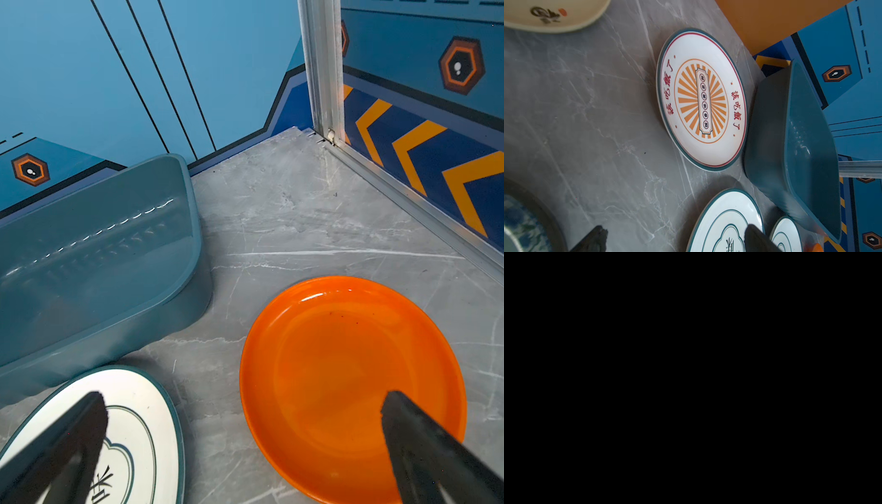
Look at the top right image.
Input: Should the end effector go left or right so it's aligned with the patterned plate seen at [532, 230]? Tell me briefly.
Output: I'd say left.
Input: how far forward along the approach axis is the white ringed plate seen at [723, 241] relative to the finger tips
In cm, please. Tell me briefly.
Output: About 8.7 centimeters, forward only.
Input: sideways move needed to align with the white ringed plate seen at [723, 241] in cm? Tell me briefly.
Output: Roughly 7.1 centimeters right.
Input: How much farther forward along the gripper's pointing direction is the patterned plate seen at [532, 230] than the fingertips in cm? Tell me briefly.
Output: Looks like 1.1 centimeters.
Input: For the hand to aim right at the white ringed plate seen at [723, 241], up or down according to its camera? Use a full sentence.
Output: It has to go down to point at the white ringed plate seen at [723, 241].
